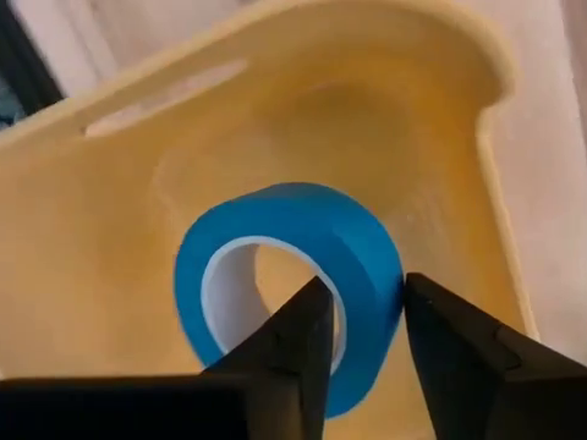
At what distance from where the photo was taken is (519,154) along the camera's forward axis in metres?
0.140

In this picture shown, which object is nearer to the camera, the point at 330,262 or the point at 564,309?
the point at 330,262

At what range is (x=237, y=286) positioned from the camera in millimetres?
122

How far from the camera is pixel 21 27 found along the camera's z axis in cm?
16.9

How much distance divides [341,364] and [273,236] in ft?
0.115

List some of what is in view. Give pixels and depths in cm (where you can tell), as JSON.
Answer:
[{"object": "yellow bin", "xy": [341, 111], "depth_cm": 15.4}, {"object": "blue tape roll", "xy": [294, 281]}]

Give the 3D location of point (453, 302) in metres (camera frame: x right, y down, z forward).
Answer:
(0.035, 0.018, 0.082)

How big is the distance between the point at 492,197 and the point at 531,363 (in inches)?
4.05

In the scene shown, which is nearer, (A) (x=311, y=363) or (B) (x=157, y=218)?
(A) (x=311, y=363)

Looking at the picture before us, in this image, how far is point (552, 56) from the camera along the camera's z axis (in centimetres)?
12.6

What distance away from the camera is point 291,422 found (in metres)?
0.054

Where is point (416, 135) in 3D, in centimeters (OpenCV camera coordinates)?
(4.8, -3.3, 15.0)

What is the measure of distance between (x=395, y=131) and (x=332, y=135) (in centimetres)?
2.5

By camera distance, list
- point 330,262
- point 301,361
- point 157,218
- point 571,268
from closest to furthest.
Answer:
point 301,361 → point 330,262 → point 571,268 → point 157,218

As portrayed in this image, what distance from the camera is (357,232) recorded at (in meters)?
0.091

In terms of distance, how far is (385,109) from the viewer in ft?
0.491

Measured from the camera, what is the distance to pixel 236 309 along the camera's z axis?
0.122 metres

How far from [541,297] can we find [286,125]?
0.130 m
